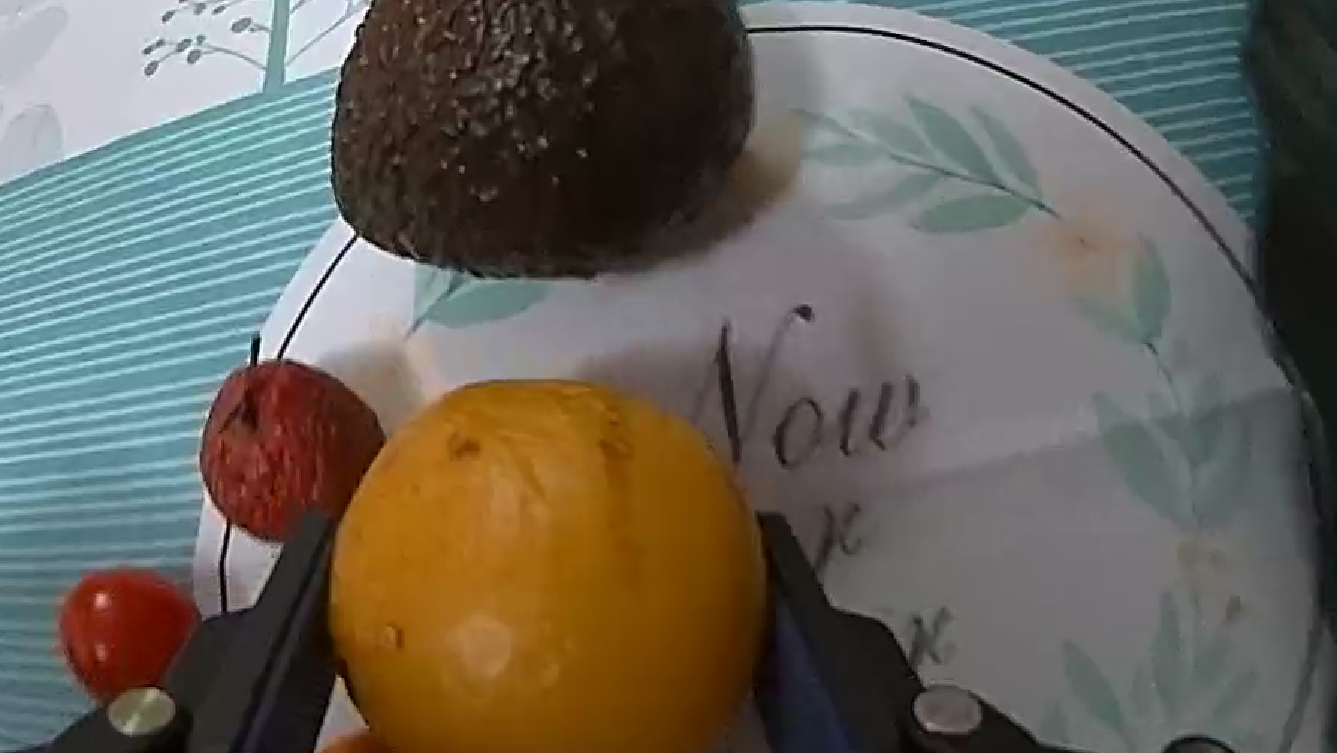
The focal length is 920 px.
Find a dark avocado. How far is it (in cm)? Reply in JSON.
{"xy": [549, 72], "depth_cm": 11.5}
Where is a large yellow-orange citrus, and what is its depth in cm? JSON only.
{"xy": [549, 592], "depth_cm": 8.3}
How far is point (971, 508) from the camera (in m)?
0.124
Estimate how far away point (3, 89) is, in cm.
24.5
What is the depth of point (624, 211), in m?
0.126
